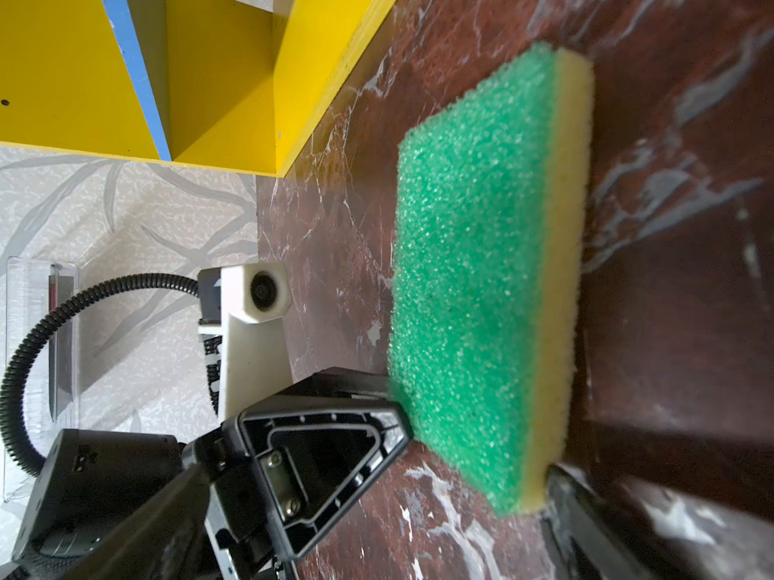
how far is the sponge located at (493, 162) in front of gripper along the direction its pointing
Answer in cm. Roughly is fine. Approx. 4 cm.
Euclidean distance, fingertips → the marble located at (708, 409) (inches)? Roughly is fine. Approx. 3 in.
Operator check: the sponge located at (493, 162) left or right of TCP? Right.
